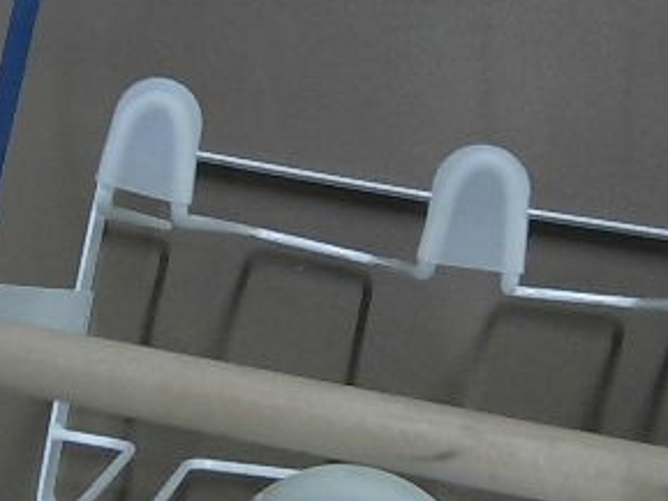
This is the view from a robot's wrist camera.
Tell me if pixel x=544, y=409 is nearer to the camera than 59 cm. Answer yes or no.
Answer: yes
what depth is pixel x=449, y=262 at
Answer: 22 cm
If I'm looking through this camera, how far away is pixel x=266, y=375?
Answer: 20 cm
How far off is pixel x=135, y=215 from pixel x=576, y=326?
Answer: 16 cm
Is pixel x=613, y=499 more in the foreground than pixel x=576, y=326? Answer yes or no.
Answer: yes
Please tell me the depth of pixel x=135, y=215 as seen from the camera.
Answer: 37 cm
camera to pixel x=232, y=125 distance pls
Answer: 38 cm
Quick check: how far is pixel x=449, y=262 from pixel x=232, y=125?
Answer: 18 cm
